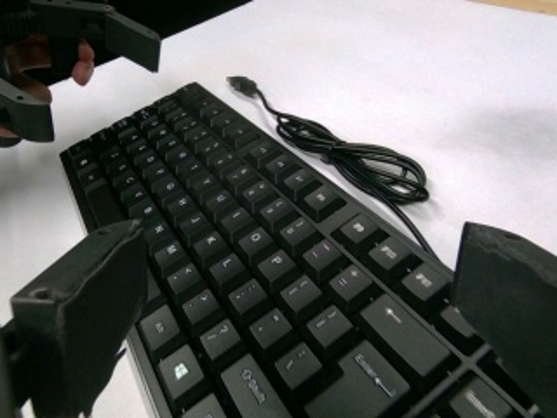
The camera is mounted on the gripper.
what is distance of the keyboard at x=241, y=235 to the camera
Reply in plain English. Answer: Looking through the camera, the keyboard at x=241, y=235 is about 19.3 centimeters away.
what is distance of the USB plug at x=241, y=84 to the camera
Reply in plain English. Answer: Looking through the camera, the USB plug at x=241, y=84 is about 33.0 centimeters away.
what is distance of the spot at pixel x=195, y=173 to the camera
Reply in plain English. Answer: Looking through the camera, the spot at pixel x=195, y=173 is about 23.3 centimeters away.
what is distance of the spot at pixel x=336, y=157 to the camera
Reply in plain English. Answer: Looking through the camera, the spot at pixel x=336, y=157 is about 23.7 centimeters away.
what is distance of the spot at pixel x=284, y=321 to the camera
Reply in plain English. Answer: Looking through the camera, the spot at pixel x=284, y=321 is about 15.4 centimeters away.
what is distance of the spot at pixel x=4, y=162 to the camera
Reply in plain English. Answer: Looking through the camera, the spot at pixel x=4, y=162 is about 32.5 centimeters away.
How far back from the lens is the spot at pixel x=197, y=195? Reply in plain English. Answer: The camera sees the spot at pixel x=197, y=195 at a depth of 22.0 centimeters.
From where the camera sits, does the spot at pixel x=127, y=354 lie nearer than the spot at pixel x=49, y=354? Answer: no
